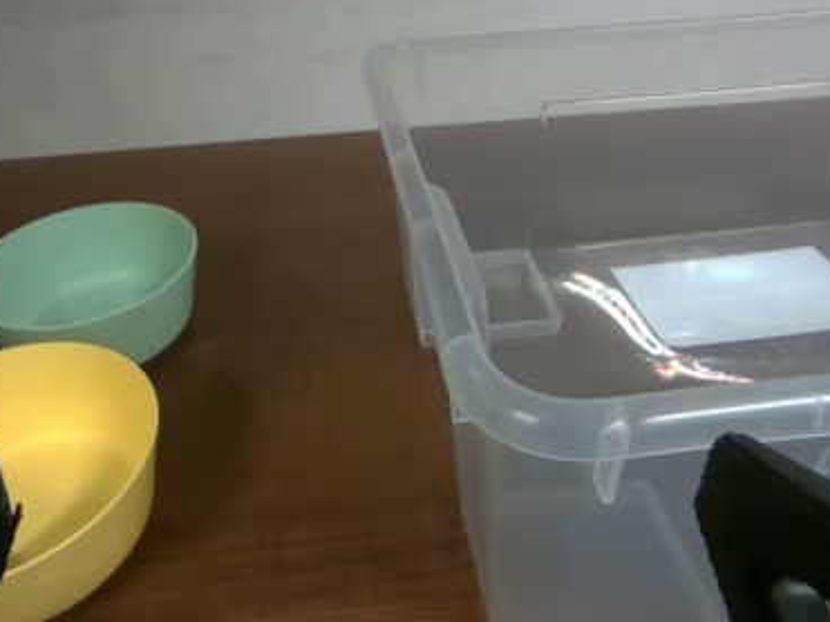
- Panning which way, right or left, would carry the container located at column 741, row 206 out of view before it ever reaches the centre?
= left
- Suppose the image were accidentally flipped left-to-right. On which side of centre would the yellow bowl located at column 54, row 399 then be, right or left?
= right
